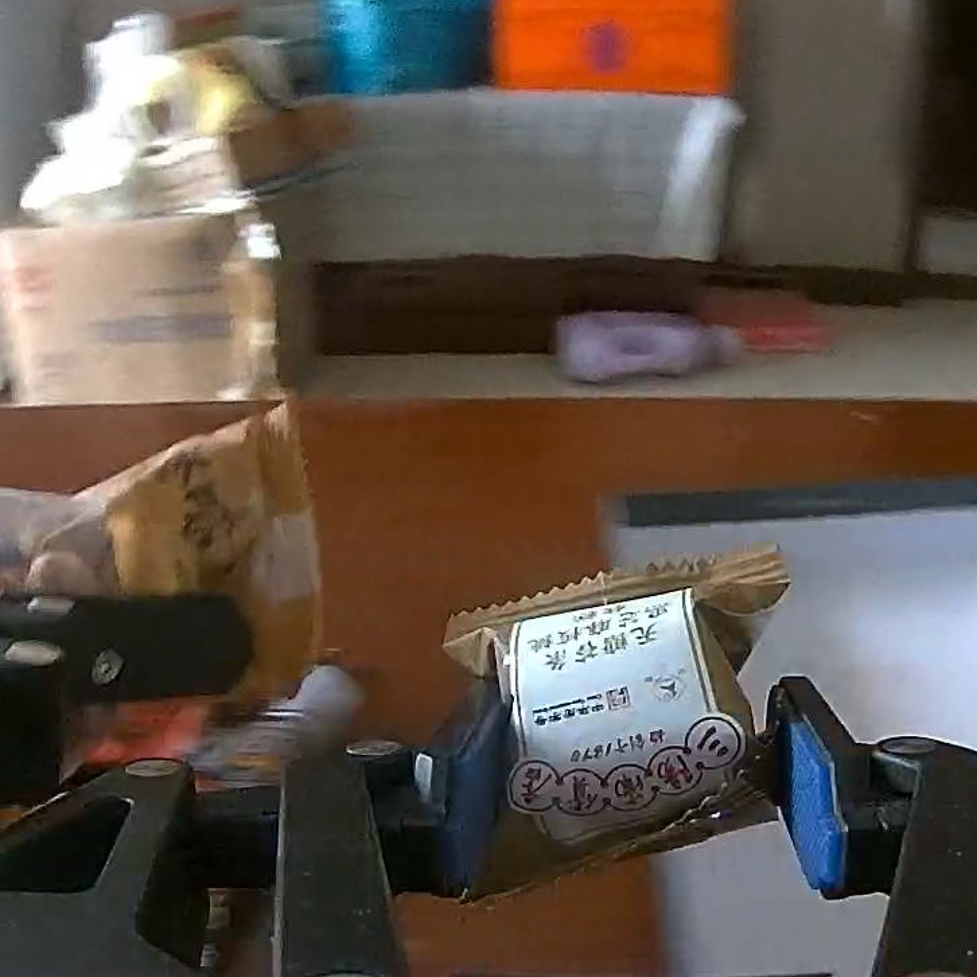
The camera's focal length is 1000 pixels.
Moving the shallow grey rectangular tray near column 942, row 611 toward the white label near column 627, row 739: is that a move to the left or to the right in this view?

Left

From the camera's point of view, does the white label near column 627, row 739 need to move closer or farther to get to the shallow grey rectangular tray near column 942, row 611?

Farther

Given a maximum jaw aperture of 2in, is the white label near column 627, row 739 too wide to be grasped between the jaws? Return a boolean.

False

